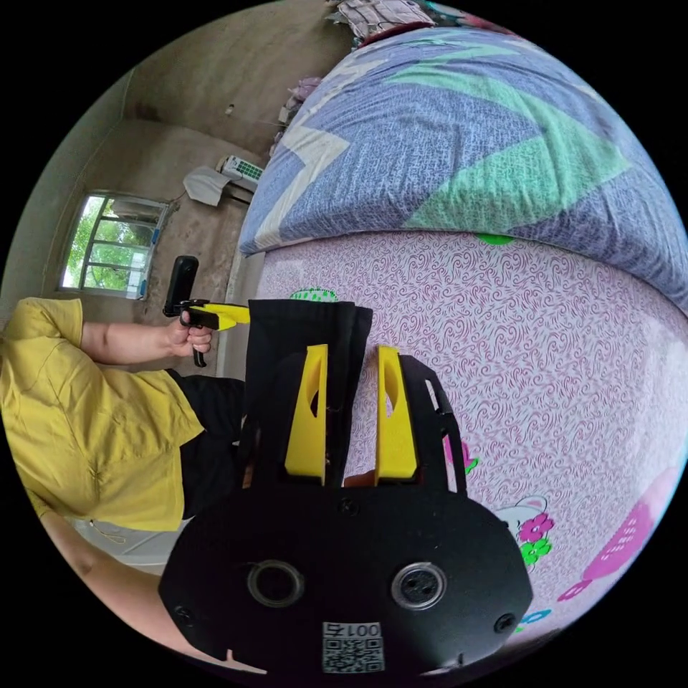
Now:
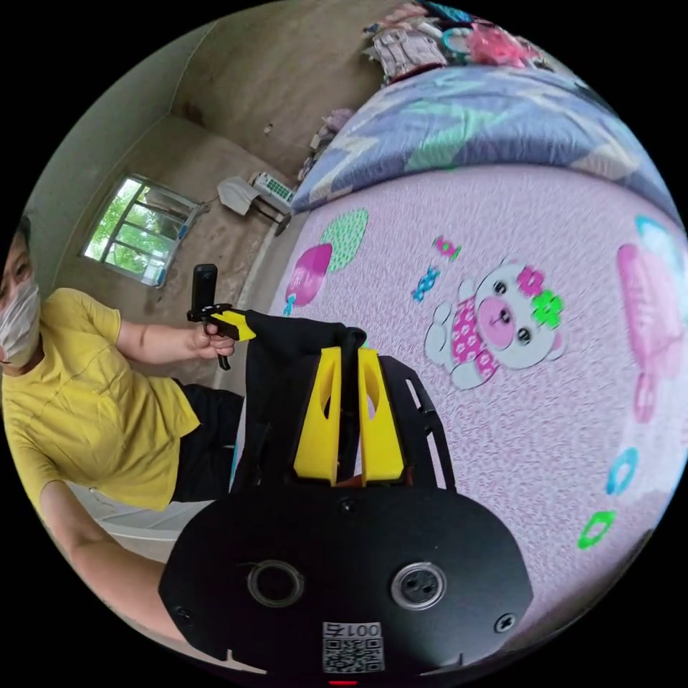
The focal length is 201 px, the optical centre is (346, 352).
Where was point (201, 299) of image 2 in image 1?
moved
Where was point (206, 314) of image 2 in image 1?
moved
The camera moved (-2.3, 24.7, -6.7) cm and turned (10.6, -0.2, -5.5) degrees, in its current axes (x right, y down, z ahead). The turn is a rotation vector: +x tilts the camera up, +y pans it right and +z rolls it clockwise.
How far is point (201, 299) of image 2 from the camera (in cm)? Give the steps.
Same point in image 1: it moved, so can't triangulate
Estimated depth ≈ 29.8 cm
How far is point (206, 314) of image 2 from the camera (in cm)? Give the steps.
Same point in image 1: it moved, so can't triangulate
Estimated depth ≈ 29.5 cm
